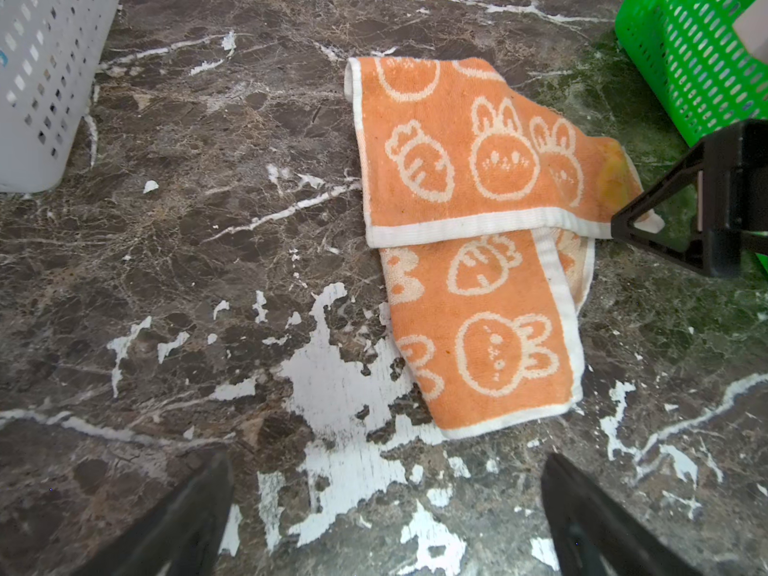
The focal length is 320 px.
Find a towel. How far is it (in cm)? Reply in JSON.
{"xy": [493, 190], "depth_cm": 21.7}
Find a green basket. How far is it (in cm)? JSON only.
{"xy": [714, 87], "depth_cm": 24.9}
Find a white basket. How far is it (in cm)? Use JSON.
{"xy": [16, 66], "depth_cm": 16.9}
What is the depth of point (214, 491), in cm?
8.6
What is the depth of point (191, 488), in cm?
7.9
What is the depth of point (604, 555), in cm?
6.9
